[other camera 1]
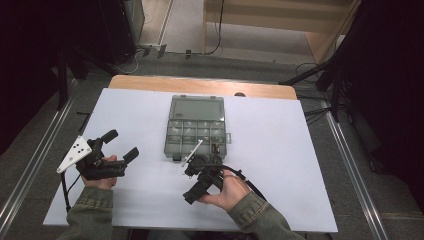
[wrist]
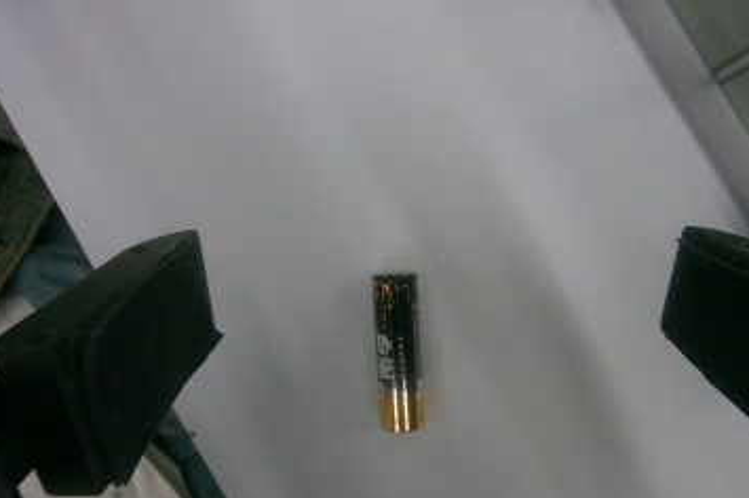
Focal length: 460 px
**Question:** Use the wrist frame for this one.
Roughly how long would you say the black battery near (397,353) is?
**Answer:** 0.048 meters.

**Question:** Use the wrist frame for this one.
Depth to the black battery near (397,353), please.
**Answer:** 0.139 meters.

